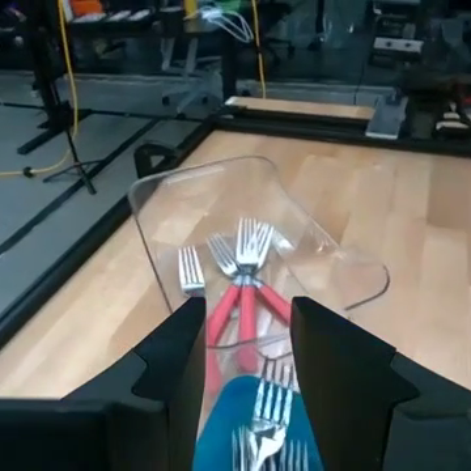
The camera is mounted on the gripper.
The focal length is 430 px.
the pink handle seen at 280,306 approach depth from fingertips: 287 millimetres
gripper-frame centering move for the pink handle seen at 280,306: 63 millimetres right, 157 millimetres down
